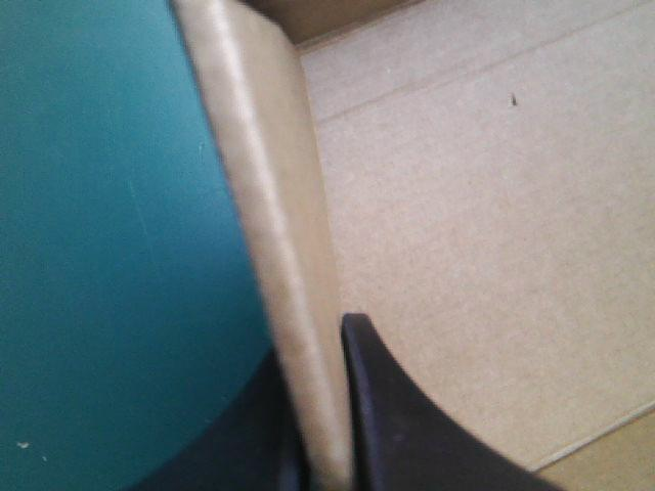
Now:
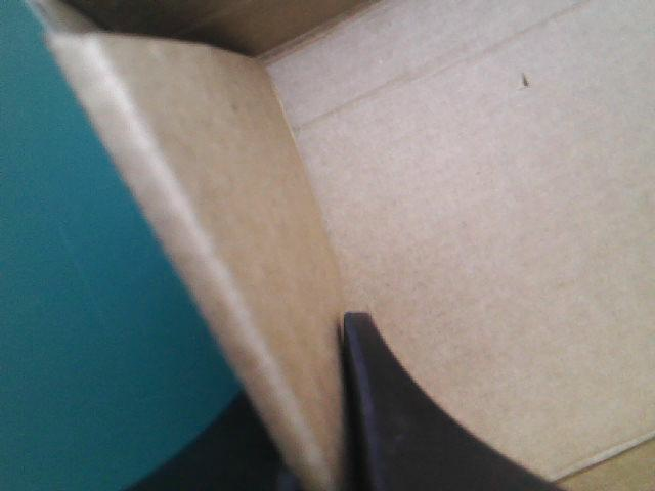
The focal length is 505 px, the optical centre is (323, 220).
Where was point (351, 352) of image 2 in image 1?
on the gripper
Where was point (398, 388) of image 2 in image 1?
on the gripper
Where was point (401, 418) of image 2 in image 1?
on the gripper
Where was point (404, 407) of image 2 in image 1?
on the gripper
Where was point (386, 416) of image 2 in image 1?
on the gripper
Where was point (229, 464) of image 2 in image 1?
on the gripper
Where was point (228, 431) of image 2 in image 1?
on the gripper
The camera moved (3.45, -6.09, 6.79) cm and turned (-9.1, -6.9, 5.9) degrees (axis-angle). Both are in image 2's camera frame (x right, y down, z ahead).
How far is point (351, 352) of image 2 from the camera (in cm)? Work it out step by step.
Same point in image 1: it moves with the camera, so can't triangulate
Depth ≈ 9.7 cm
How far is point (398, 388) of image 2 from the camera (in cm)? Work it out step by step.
Same point in image 1: it moves with the camera, so can't triangulate
Depth ≈ 8.4 cm
